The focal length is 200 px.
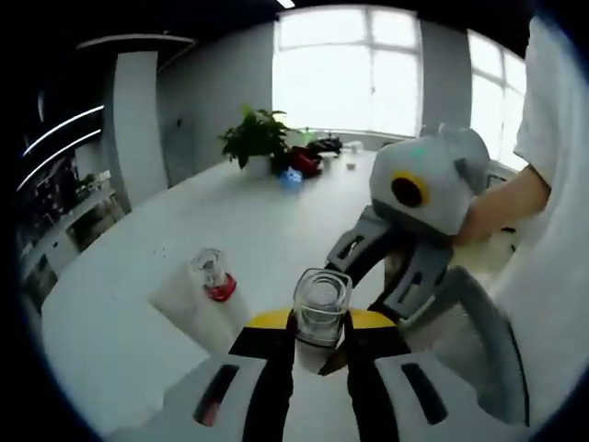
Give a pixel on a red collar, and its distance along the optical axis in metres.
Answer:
(219, 292), 0.194 metres

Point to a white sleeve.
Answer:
[557,120]

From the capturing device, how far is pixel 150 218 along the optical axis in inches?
24.34

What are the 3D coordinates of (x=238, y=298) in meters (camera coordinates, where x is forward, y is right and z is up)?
(0.221, -0.095, -0.090)

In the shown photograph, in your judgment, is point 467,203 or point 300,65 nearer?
point 467,203

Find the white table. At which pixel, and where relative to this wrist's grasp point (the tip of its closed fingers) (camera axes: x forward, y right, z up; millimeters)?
(230, 221), offset (457, -264, 69)

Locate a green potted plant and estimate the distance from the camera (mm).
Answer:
(259, 137), 802 mm

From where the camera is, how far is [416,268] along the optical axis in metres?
0.12

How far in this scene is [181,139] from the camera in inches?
91.76

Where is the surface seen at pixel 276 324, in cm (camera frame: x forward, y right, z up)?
(9.1, -2.0, -5.1)

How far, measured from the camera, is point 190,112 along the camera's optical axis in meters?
2.10

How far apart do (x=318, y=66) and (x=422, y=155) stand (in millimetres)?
2351

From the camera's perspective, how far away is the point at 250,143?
0.79 meters

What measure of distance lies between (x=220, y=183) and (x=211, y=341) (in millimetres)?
903

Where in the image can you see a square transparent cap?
(321, 308)

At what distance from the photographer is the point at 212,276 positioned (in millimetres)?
189

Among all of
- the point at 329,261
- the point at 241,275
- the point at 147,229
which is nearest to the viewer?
the point at 329,261

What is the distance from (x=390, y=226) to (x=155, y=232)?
2.398ft

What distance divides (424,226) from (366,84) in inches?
87.97

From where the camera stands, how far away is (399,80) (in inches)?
59.51

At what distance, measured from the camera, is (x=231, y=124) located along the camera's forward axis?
2.17m

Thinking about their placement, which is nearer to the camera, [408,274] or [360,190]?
[408,274]
